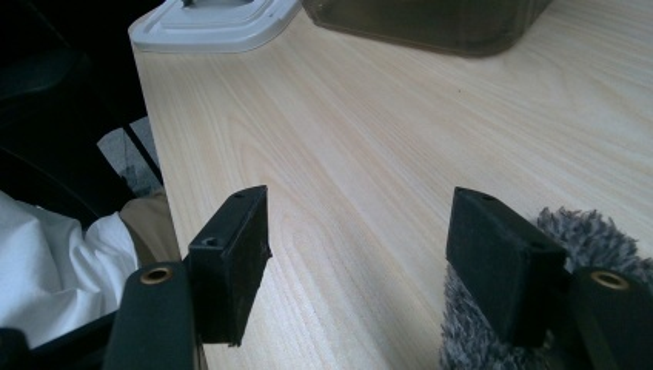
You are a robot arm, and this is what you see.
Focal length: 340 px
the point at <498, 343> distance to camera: 4 inches
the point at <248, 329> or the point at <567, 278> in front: the point at <567, 278>
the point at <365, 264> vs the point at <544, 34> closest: the point at <365, 264>
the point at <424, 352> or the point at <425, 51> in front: the point at <424, 352>
